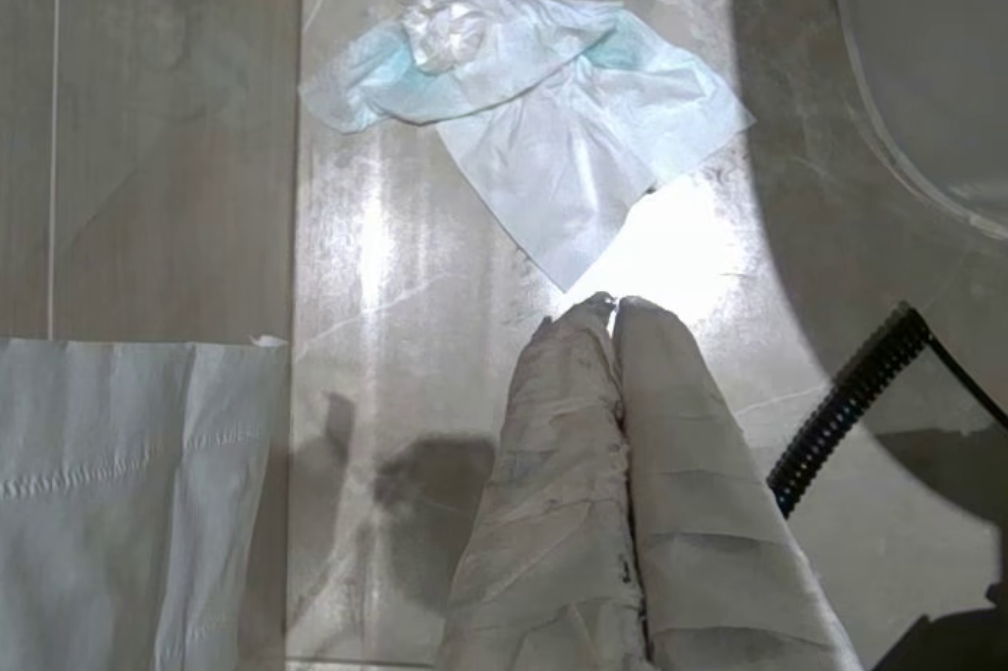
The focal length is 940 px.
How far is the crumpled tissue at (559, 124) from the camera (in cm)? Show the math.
Real size ≈ 19.5 cm
Endpoints: (399, 12), (652, 189)
Size in the image = sqrt((652 - 399)^2 + (189 - 12)^2) = 309 px
Distance from the camera = focal length * real size / size in the image = 940 * 19.5 / 309 = 59.3 cm
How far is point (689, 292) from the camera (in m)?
0.600
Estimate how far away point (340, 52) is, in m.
0.603
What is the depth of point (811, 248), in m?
0.598
